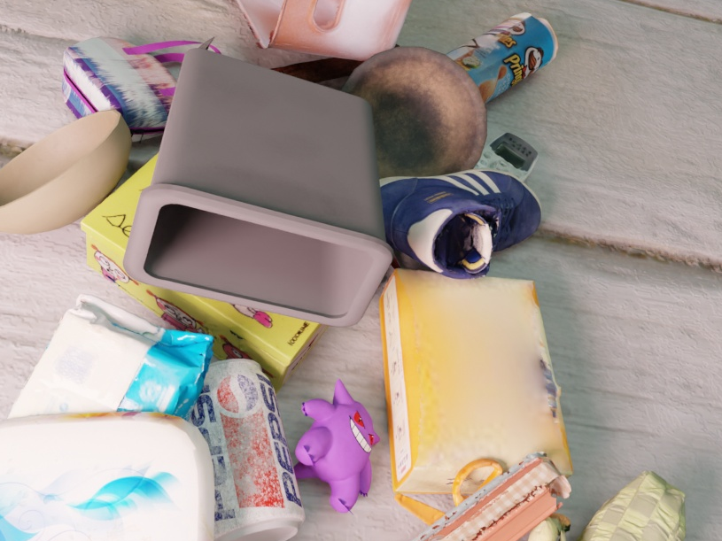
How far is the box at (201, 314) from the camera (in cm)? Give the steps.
Opposite edges: (106, 197), (284, 383)
Actual size ≈ 23.3 cm
Size in pixels = √((284 − 106)² + (383 − 197)²) = 257 px
Focal length ≈ 810 px
Depth = focal length × actual size ÷ size in pixels = 810 × 23.3 ÷ 257 = 73.4 cm
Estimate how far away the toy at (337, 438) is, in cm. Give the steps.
Opposite edges: (338, 379), (339, 512)
Actual size ≈ 11.1 cm
Size in pixels = √((339 − 338)² + (512 − 379)²) = 133 px
Depth = focal length × actual size ÷ size in pixels = 810 × 11.1 ÷ 133 = 67.6 cm
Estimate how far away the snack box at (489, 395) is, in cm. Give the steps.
Opposite edges: (431, 272), (431, 493)
Actual size ≈ 20.0 cm
Size in pixels = 493 − 272 = 221 px
Depth = focal length × actual size ÷ size in pixels = 810 × 20.0 ÷ 221 = 73.3 cm
